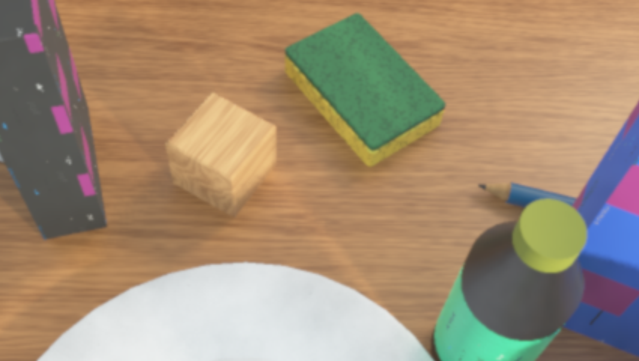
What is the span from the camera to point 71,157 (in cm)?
43.0

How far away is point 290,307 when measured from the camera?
0.464 metres

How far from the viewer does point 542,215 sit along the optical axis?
34.4 cm

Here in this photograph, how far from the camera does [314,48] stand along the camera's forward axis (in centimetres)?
55.0

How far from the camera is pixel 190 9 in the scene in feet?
1.955

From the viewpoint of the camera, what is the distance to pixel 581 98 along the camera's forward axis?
1.879 feet
